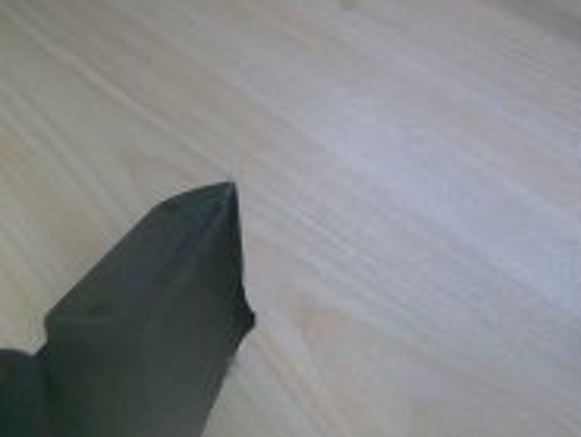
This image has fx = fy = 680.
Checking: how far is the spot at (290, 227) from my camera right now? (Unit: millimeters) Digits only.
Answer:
179
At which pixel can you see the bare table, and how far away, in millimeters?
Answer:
(378, 121), 182 mm
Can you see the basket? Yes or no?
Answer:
no
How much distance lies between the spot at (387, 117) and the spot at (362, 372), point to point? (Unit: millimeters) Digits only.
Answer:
68
